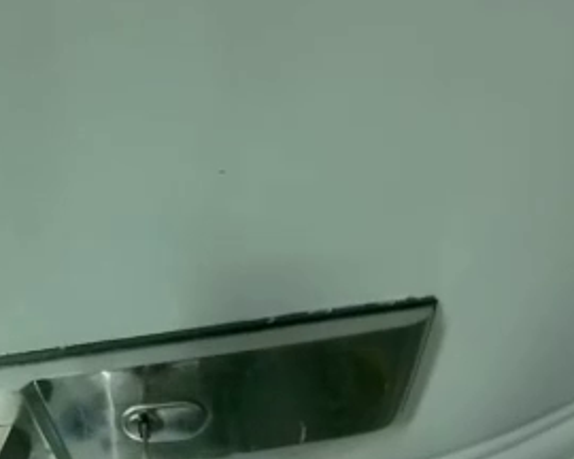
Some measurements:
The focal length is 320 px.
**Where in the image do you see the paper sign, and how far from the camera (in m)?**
I don't see any paper sign in this image.

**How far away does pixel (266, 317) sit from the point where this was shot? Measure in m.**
approx. 0.120 meters

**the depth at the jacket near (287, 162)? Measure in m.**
I don't see any jacket in this image.

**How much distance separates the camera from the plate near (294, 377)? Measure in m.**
approx. 0.124 meters

